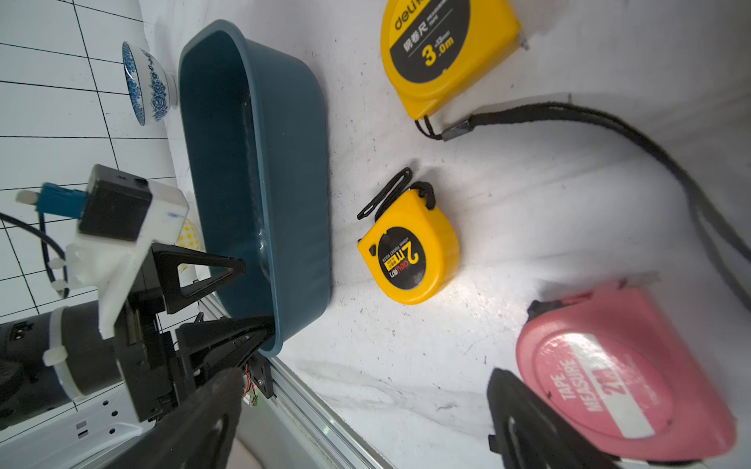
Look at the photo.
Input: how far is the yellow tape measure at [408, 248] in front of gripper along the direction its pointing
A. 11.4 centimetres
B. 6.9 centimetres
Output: B
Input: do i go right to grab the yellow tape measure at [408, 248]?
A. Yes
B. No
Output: A
